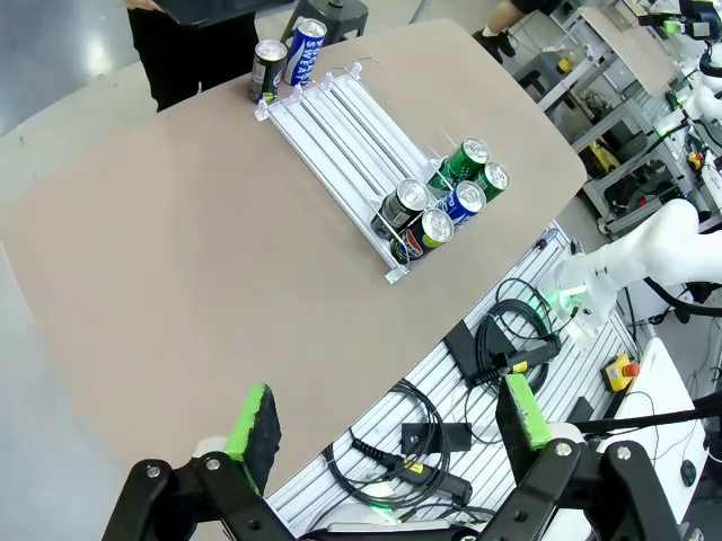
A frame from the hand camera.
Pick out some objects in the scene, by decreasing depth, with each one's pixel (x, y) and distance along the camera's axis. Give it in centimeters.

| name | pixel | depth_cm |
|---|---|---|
| white wire rack | [574, 373] | 92.1 |
| white wire rack | [351, 144] | 70.6 |
| green soda can | [494, 179] | 61.1 |
| green soda can | [470, 157] | 61.0 |
| blue soda can | [309, 35] | 60.4 |
| black soda can | [271, 55] | 58.2 |
| blue soda can | [467, 198] | 57.8 |
| black soda can | [411, 196] | 56.4 |
| black soda can | [433, 228] | 56.3 |

